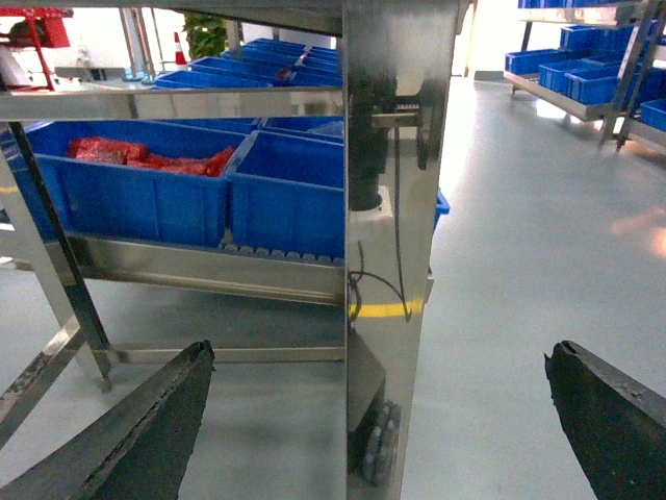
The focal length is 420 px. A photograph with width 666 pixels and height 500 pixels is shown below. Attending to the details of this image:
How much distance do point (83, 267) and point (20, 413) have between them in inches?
12.45

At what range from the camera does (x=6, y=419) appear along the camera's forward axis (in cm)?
67.1

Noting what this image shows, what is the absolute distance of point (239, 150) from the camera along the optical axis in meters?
0.98

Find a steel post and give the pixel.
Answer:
(390,208)

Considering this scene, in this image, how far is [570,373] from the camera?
0.295 ft

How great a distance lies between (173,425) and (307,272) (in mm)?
827

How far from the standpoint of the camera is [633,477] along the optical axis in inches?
2.93

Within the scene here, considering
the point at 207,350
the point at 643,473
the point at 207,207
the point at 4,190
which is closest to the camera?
the point at 643,473

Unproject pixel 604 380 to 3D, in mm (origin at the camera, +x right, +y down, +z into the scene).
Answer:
(52, 24, 82)

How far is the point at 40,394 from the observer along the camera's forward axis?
2.423 feet

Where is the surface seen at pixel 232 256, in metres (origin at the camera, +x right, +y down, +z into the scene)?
(-0.232, -0.005, 0.885)

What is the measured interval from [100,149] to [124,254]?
0.35 m

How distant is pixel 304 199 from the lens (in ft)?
2.89

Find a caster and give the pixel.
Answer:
(380, 443)

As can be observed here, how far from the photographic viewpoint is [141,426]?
0.07 meters

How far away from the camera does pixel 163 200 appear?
87.2 cm

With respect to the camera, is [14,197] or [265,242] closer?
[14,197]

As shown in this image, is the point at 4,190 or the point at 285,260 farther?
the point at 285,260
